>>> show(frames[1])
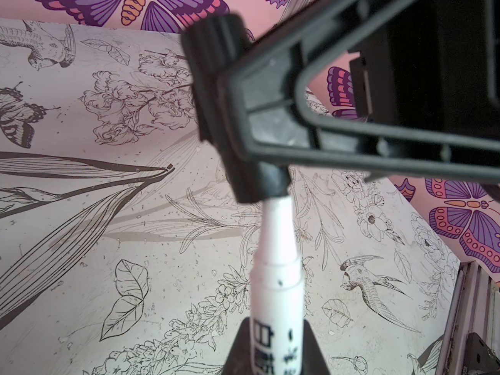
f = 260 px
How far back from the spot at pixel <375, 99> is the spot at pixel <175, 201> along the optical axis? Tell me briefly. 244 mm, approximately.
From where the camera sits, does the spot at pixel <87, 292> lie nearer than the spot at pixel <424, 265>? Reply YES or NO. YES.
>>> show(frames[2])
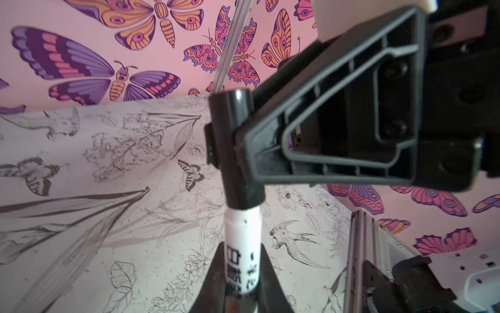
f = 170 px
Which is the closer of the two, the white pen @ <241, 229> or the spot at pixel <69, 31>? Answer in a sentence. I'd say the white pen @ <241, 229>.
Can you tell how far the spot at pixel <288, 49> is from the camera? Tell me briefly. 606 mm from the camera.
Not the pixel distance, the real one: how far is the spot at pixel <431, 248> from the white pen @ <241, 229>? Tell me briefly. Looks like 822 mm.
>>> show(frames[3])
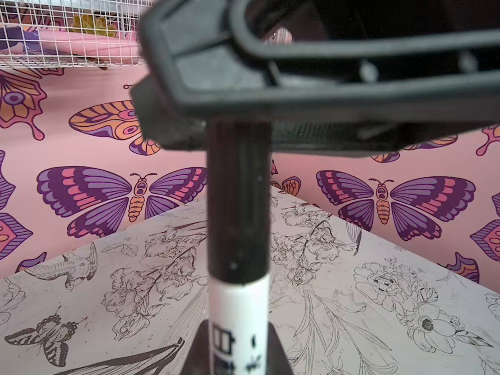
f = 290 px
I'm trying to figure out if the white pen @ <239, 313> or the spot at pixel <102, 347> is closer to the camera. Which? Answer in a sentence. The white pen @ <239, 313> is the nearer one.
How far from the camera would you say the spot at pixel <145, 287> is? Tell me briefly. About 462 mm.
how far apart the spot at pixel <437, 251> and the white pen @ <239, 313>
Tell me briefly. Looks like 701 mm.
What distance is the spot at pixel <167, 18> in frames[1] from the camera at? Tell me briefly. Approximately 519 mm.
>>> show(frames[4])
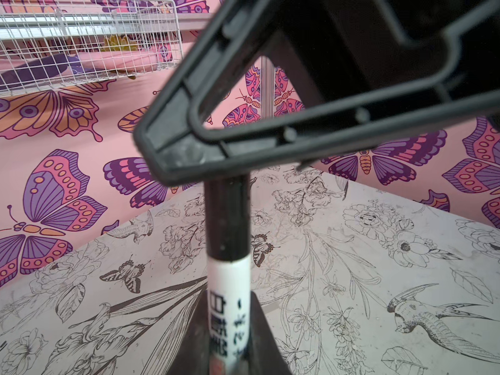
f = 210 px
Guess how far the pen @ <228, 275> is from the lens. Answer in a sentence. The camera is 60 mm from the pen @ <228, 275>.
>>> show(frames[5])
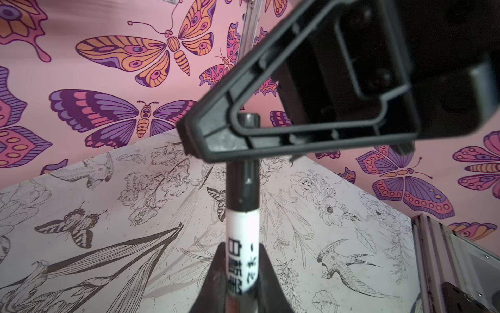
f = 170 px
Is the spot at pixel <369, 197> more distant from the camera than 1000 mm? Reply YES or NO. NO.
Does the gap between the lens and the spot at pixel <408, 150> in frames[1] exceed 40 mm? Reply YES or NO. YES.
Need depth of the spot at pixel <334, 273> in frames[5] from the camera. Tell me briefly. About 339 mm from the camera.
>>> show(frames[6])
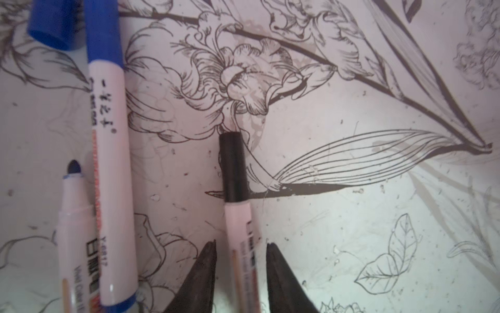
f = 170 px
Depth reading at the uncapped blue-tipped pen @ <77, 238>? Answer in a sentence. The depth is 74 mm.
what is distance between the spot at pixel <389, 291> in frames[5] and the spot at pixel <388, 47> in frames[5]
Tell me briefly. Best guess: 461 mm.
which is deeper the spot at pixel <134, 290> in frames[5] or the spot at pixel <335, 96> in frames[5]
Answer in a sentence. I think the spot at pixel <134, 290> in frames[5].
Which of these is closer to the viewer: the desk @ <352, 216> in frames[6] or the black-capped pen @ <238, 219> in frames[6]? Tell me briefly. The black-capped pen, by the look of it.
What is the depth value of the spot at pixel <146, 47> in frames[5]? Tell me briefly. Around 422 mm.
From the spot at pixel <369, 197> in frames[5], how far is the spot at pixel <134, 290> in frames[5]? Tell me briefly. Best guess: 619 mm.
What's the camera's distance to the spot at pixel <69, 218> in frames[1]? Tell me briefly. Estimated at 273 mm.
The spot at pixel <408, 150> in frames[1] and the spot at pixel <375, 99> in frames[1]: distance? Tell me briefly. Just about 38 mm.
